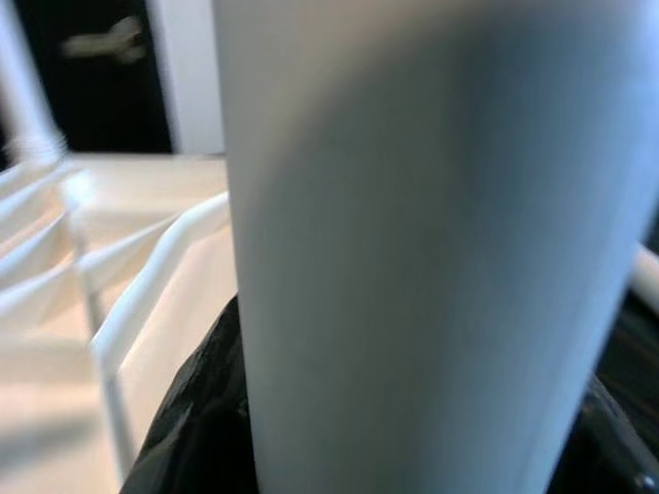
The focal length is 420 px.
<question>What's the z-distance of pixel <544, 251> from the camera?</question>
<answer>~50 millimetres.</answer>
<question>how far apart pixel <439, 34> and pixel <340, 190></question>
<answer>~19 millimetres.</answer>
<question>From where this photo was taken, how far away is pixel <597, 399>?</question>
<answer>~62 millimetres.</answer>
